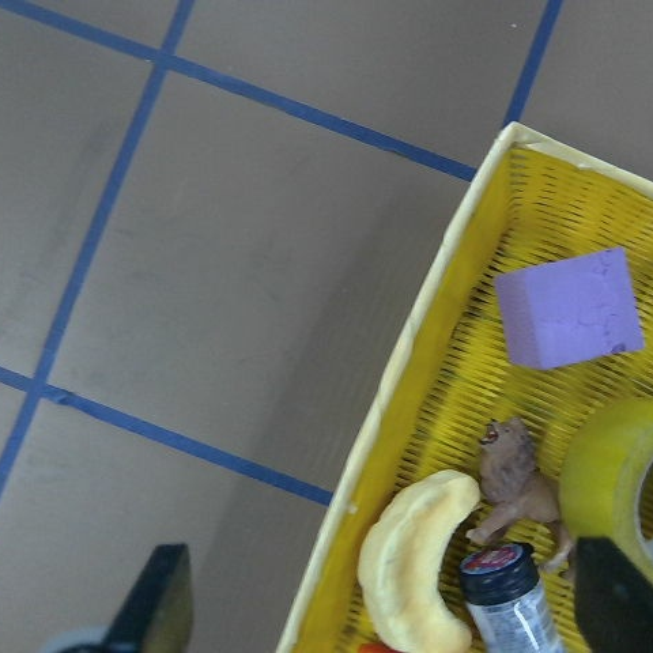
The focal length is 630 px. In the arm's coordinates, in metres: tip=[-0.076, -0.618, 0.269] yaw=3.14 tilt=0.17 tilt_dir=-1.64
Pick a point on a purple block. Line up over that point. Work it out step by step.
Purple block: pixel (569, 312)
Spot straight below the gripper: (353, 457)
Offset right in the image: about 0.121 m
Offset up in the image: about 0.077 m
Image right, in the arm's axes = (cos(yaw), sin(yaw)) = (cos(3.14), sin(3.14)) = (-1.000, 0.002)
Image up, in the arm's axes = (-sin(yaw), cos(yaw)) = (-0.002, -1.000)
Move = offset right * image right + offset up * image up = 0.121 * (-1.000, 0.002) + 0.077 * (-0.002, -1.000) = (-0.121, -0.077) m
Target = tip + move = (-0.076, -0.618) + (-0.121, -0.077) = (-0.197, -0.695) m
Length of the move = sqrt((-0.121)^2 + (-0.077)^2) = 0.143 m
Already lined up (within 0.02 m)? 0.143 >= 0.02, so no
